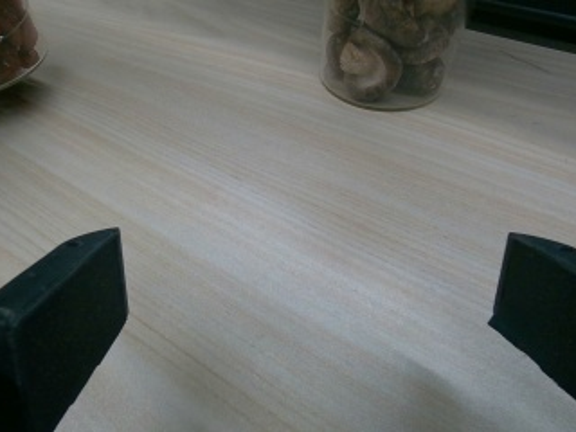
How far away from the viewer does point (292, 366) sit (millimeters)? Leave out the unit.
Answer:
112
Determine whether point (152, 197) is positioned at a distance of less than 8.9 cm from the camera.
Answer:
nope
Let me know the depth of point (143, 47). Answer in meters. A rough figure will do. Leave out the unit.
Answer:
0.23
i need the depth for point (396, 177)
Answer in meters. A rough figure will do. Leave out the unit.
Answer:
0.16
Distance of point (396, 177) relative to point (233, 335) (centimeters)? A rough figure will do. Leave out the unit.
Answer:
9
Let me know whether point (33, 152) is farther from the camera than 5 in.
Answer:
yep
